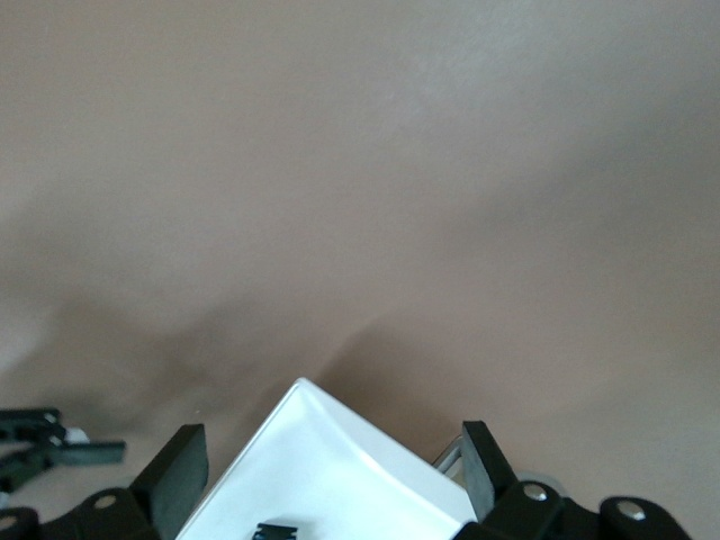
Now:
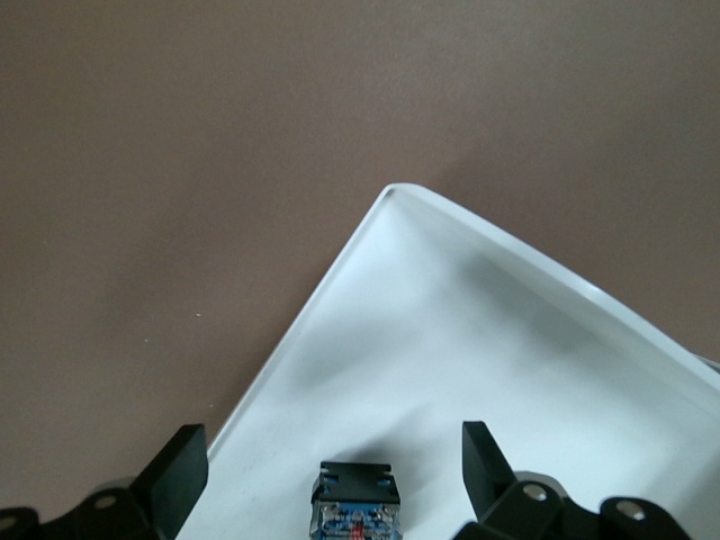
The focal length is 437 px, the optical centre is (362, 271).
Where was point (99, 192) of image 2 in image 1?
[138, 337]
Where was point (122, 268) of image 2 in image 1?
[150, 383]
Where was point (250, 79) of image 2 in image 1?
[233, 274]
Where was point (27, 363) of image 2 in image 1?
[90, 436]
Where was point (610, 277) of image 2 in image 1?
[469, 404]
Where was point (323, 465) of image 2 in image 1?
[259, 525]
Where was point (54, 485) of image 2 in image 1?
hidden
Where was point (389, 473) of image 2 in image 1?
[295, 533]
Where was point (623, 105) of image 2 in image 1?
[479, 296]
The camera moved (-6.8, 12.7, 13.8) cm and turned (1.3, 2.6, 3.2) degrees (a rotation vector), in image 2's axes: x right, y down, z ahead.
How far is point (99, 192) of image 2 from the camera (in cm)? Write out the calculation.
In image 1: (138, 337)
Lens distortion: small
Corrected for the turn = (138, 337) rotated by (-1.3, -2.6, -3.2) degrees = (116, 362)
Shift in y = 362 - 192 = 170 px
Pixels from centre = 362 - 271 = 91 px
Depth = (focal length * move down - pixels from centre * move ahead) / shift = (437 * 12.7 - 91 * 13.8) / 170 = (5549.9 - 1255.8) / 170 = 4294.1 / 170 = 25.3 cm
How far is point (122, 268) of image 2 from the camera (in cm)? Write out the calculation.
In image 1: (150, 383)
Lens distortion: small
Corrected for the turn = (150, 383) rotated by (-1.3, -2.6, -3.2) degrees = (131, 409)
Shift in y = 409 - 268 = 141 px
Pixels from centre = 409 - 271 = 138 px
Depth = (focal length * move down - pixels from centre * move ahead) / shift = (437 * 12.7 - 138 * 13.8) / 141 = (5549.9 - 1904.4) / 141 = 3645.5 / 141 = 25.9 cm
